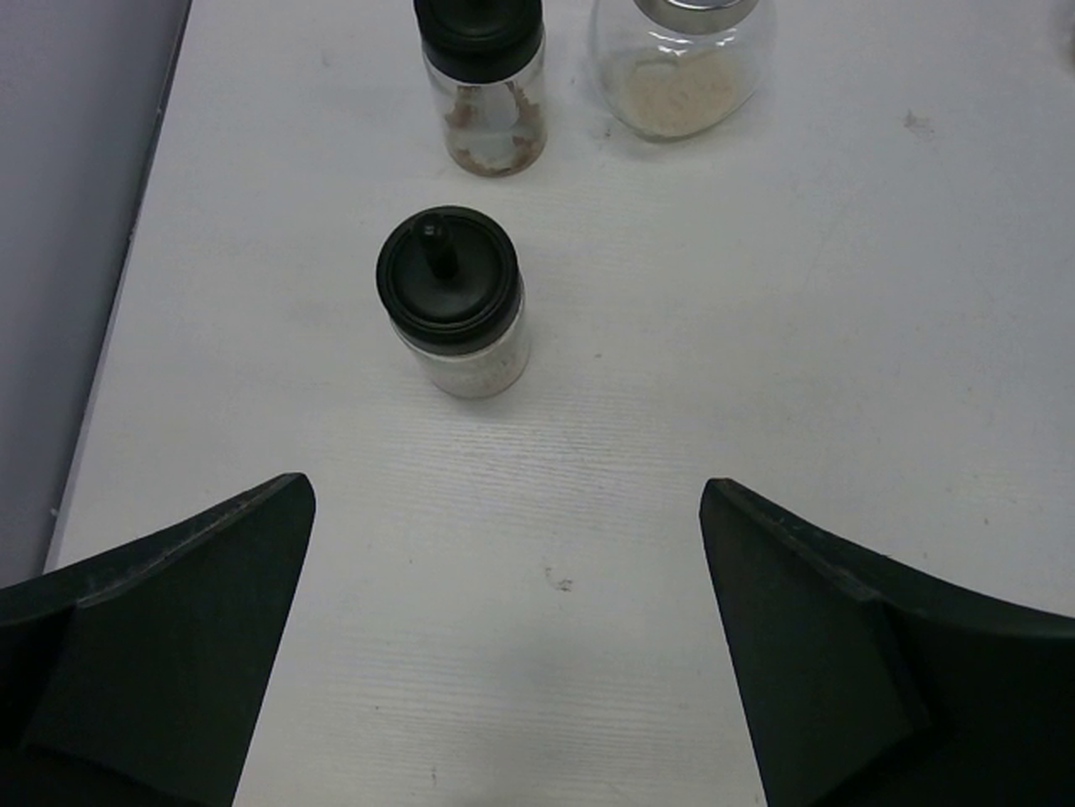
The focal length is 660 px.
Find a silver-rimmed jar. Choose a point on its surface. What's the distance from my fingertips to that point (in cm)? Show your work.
Where the fingertips would meet: at (506, 489), depth ~ 14.9 cm
Silver-rimmed jar: at (681, 69), depth ~ 34.2 cm
Forward = object depth - fingertip depth = 34.2 - 14.9 = 19.3 cm
Right of the fingertips ~ 8.5 cm
Down from the fingertips ~ -19.8 cm
Distance = sqrt(forward**2 + right**2 + down**2) = sqrt(19.3**2 + 8.5**2 + (-19.8)**2) = 28.9 cm
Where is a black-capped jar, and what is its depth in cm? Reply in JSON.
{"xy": [450, 303], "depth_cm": 27.4}
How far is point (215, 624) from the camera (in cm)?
10.5
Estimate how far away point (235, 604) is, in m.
0.112
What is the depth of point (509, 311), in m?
0.285
